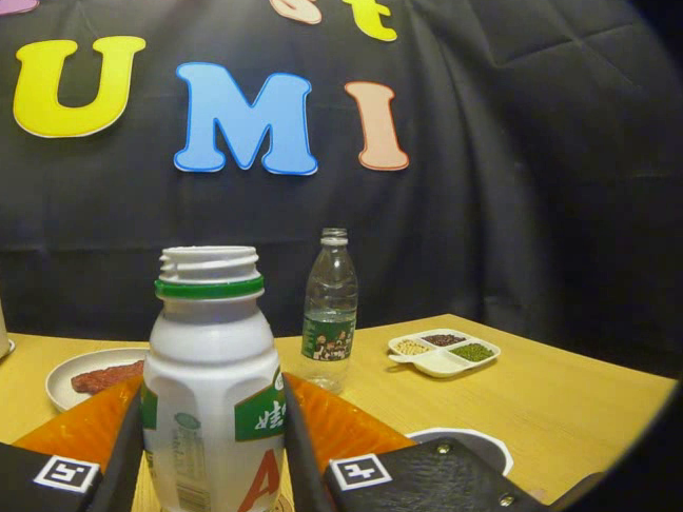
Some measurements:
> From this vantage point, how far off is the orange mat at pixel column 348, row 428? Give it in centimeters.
10.0 cm or so.
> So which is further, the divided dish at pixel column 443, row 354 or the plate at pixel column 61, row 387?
The divided dish, I'd say.
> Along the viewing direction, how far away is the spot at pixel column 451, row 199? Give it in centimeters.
Maybe 96.0 cm.
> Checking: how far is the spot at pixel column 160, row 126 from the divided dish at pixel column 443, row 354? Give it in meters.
It's about 0.713 m.
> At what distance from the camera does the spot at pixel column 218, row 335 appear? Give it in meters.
About 0.098 m from the camera.
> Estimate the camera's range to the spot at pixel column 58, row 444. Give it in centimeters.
The spot at pixel column 58, row 444 sits about 6.0 cm away.
